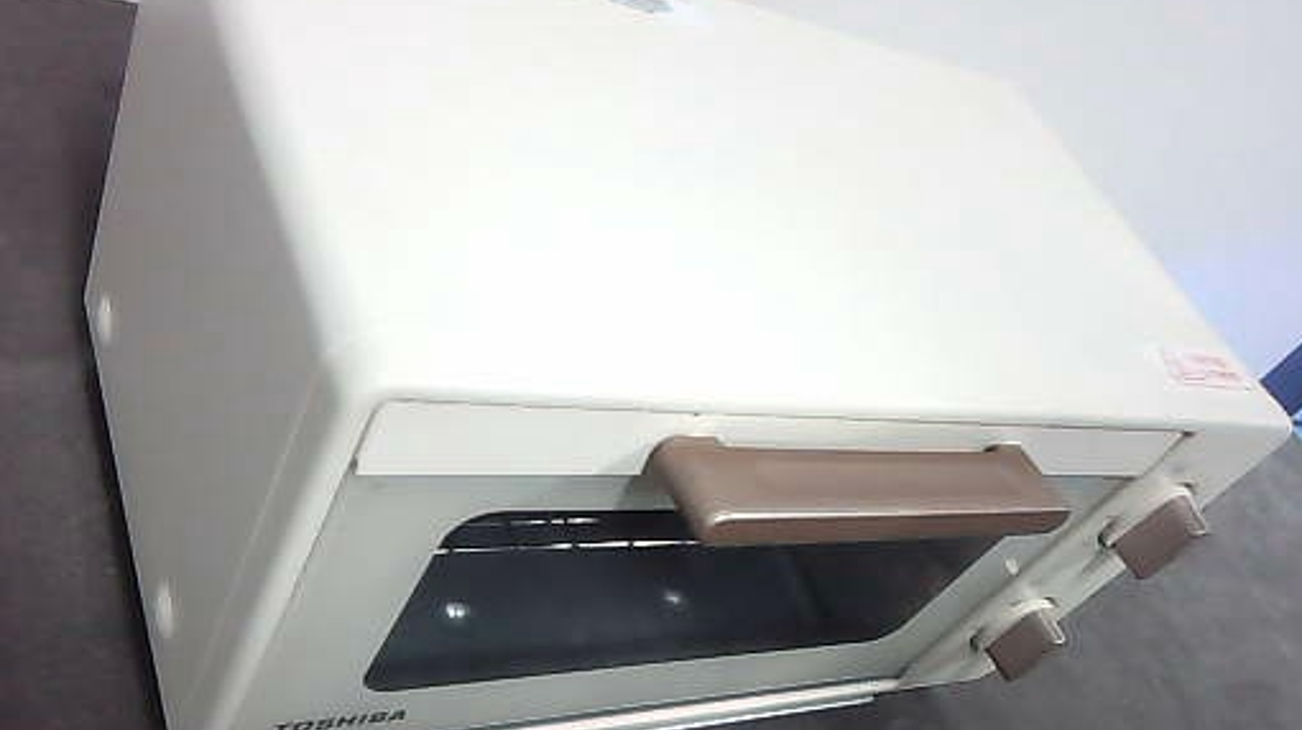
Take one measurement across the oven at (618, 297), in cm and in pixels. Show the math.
Physical span ≈ 39.2 cm
Edges: (98, 375), (1120, 223)
Span in the image = √((1120 - 98)² + (375 - 223)²) = 1033 px
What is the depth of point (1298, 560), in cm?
84.4
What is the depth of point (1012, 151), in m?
0.465
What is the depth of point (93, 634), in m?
0.394
